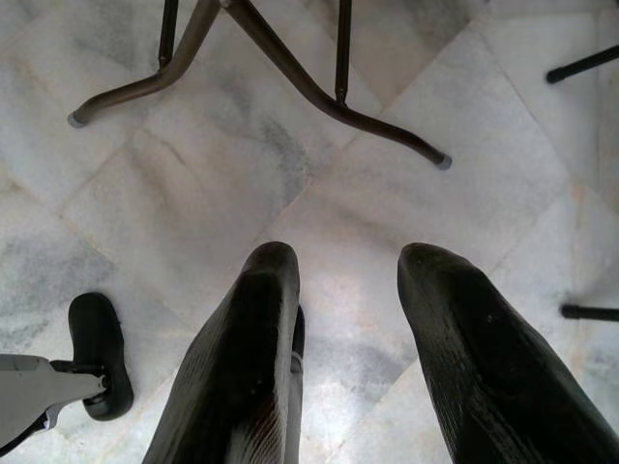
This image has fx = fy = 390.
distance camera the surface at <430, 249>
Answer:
9.0 centimetres
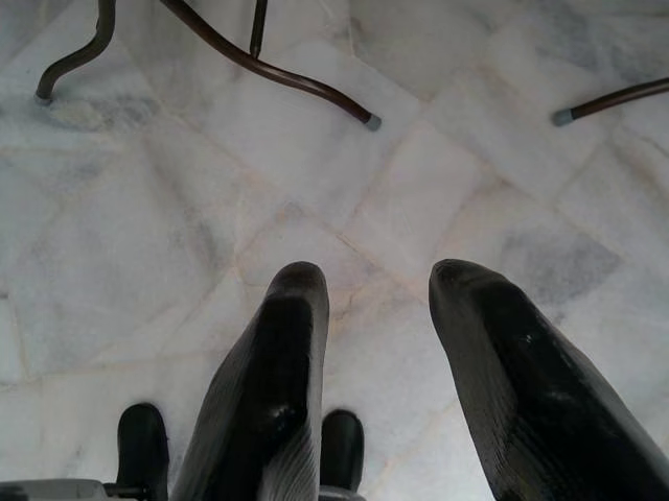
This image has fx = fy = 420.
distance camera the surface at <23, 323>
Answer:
71.6 centimetres
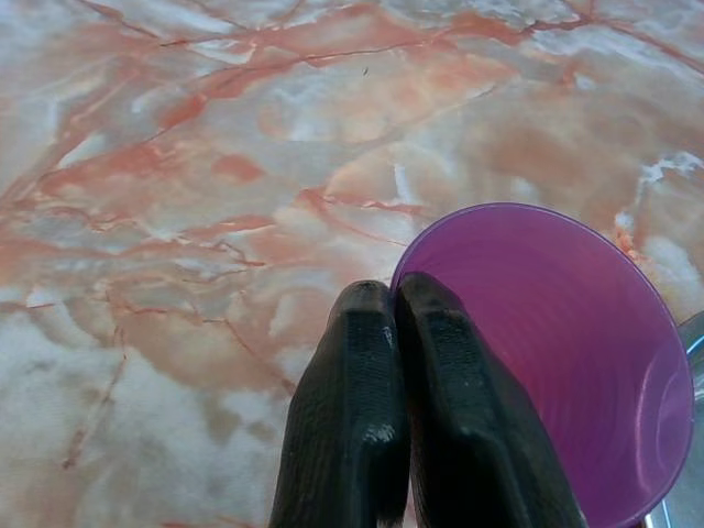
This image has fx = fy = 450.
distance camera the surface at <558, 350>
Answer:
13.5 centimetres
